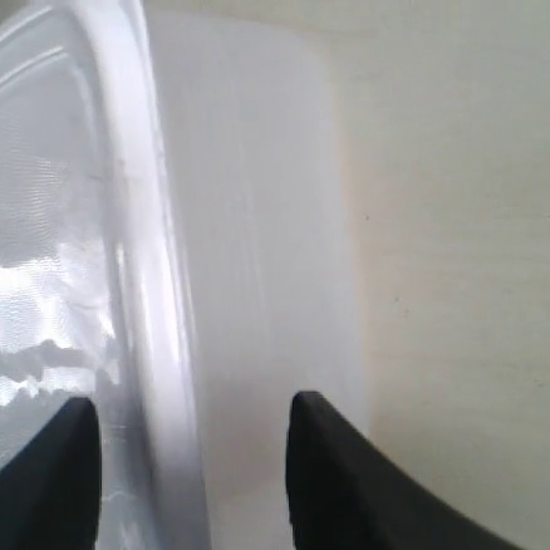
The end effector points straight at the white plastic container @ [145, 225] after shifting 0.008 m to the left and 0.039 m up.
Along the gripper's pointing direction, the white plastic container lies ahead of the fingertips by 0.014 m.
